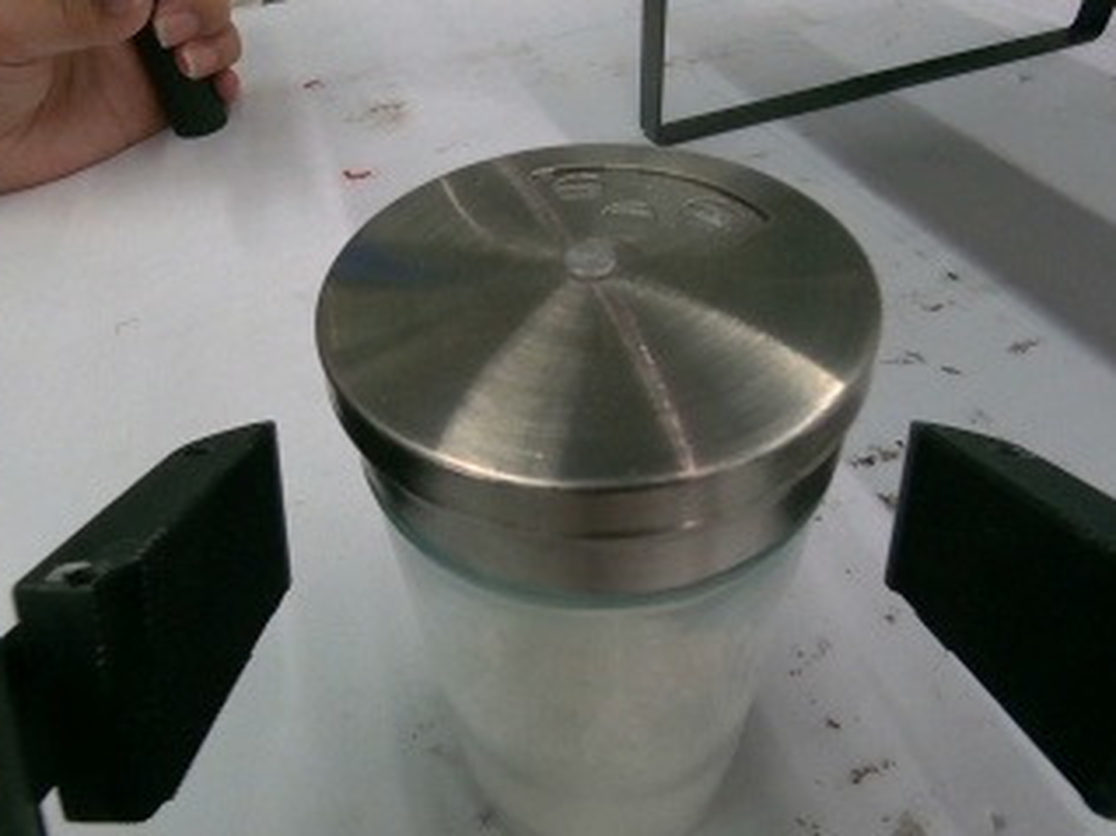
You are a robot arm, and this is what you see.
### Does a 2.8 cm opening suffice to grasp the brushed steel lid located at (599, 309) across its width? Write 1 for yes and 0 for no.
0

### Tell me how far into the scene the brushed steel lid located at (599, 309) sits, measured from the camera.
The depth is 6.3 cm.

